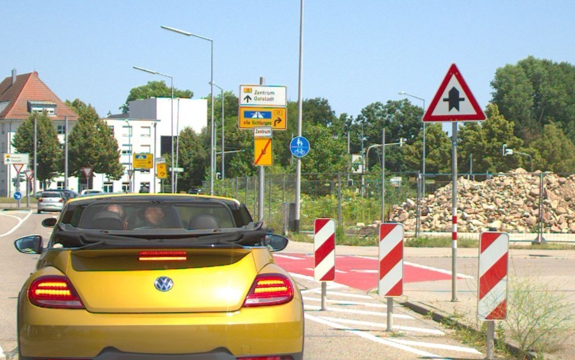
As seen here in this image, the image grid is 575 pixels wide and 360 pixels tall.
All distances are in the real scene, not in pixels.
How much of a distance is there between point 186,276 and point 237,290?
0.31m

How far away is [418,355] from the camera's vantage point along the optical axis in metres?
15.6

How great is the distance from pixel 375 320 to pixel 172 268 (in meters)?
9.45

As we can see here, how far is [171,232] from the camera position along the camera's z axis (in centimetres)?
1150

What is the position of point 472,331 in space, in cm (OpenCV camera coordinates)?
(187, 152, 1777)

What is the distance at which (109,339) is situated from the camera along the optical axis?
9958 millimetres

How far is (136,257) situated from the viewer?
10.2m

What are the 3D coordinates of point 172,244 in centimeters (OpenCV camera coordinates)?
(-69, 39, 1056)

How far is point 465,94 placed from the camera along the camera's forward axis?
22.0 meters

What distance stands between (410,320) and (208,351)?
999 cm

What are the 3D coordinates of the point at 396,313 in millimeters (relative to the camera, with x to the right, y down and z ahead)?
(1289, 1564, 20763)

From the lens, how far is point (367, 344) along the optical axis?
16.8 m

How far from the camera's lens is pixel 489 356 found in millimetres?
15618

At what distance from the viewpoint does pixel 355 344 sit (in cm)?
1681

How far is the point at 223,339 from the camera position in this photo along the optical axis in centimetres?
1002

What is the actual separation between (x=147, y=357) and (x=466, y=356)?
19.7 feet
